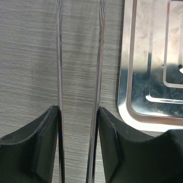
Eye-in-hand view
Estimate depth: the table @ [5, 68]. (in mm)
215
Measure how far point [27, 79] and the table @ [5, 68] are from each other. (in mm)
38
Say the depth of point [31, 44]. (in mm)
218
How much is the distance from point [150, 108] to point [135, 50]? (in mm)
85
Tell me how far it is between point [52, 23] and point [31, 44]. (in mm)
44
Point [132, 26] to point [46, 153], how far? (in mm)
205
Tell me how far into the scene point [52, 23] sits, measured from the camera. (in mm)
220
